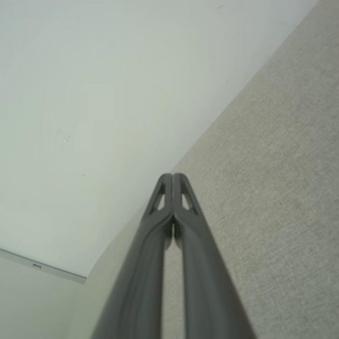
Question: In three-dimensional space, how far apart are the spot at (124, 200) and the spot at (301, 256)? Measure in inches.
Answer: 27.2 inches

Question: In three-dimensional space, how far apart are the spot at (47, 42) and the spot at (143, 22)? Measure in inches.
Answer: 9.3 inches

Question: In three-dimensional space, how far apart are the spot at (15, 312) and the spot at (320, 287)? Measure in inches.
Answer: 46.7 inches

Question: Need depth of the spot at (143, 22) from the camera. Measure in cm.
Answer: 49.9 centimetres

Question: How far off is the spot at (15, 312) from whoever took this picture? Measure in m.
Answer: 0.923 metres

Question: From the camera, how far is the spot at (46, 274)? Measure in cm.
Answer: 108.4 centimetres

